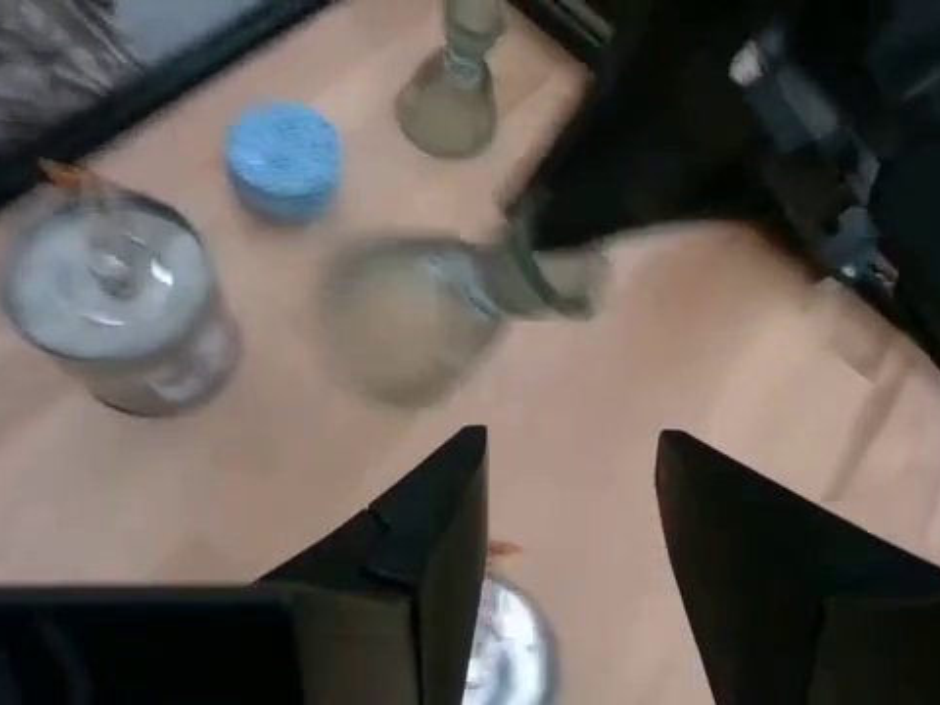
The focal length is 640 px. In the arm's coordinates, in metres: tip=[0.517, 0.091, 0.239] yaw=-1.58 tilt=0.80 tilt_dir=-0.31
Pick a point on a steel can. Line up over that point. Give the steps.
Steel can: at (112, 300)
Where the gripper would land: (401, 563)
Offset right in the picture ≈ -0.130 m
Offset up in the picture ≈ 0.089 m
Picture right, in the arm's axes = (cos(yaw), sin(yaw)) = (cos(-1.58), sin(-1.58)) = (-0.009, -1.000)
Picture up, in the arm's axes = (-sin(yaw), cos(yaw)) = (1.000, -0.009)
Move = offset right × picture right + offset up × picture up = -0.130 × (-0.009, -1.000) + 0.089 × (1.000, -0.009) = (0.090, 0.129) m
Target = tip + move = (0.517, 0.091) + (0.090, 0.129) = (0.607, 0.220) m
Length of the move = √(0.090² + 0.129²) = 0.157 m
Lined up before the move (within 0.02 m)? 0.157 ≥ 0.02, so no
